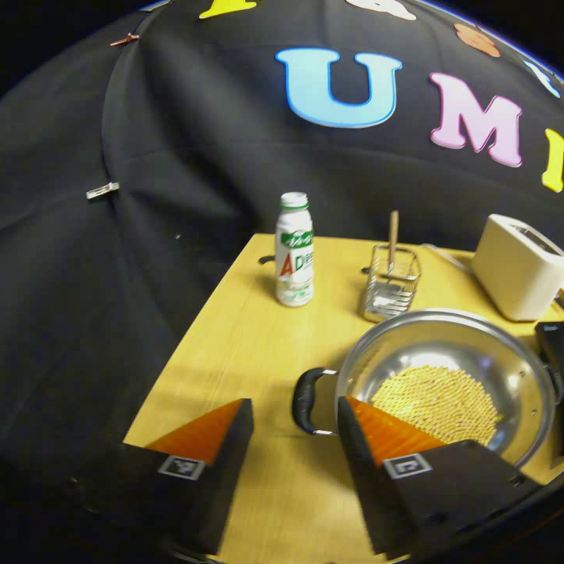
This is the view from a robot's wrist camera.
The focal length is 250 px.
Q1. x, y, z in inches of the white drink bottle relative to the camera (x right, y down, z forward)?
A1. (-0.2, -2.2, 13.4)

